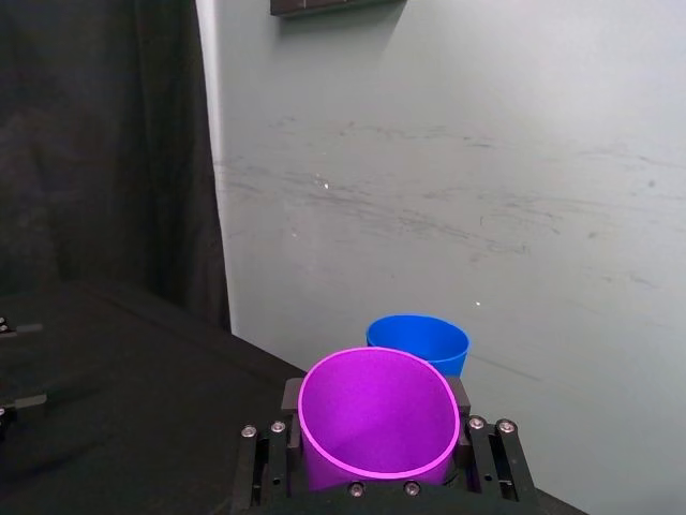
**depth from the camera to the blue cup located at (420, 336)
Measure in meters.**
0.293 metres or so.

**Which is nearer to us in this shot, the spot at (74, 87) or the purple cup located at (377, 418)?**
The purple cup located at (377, 418) is nearer.

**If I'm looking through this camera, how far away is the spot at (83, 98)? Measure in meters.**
Looks like 0.721 metres.

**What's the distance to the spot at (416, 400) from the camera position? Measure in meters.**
I'd say 0.159 metres.

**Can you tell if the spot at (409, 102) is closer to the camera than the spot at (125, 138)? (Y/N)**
Y

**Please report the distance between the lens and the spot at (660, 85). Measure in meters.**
That's 0.464 metres.

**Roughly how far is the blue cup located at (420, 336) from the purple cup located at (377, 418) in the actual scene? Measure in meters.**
Roughly 0.132 metres in a straight line.

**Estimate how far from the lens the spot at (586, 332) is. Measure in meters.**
Somewhere near 0.570 metres.

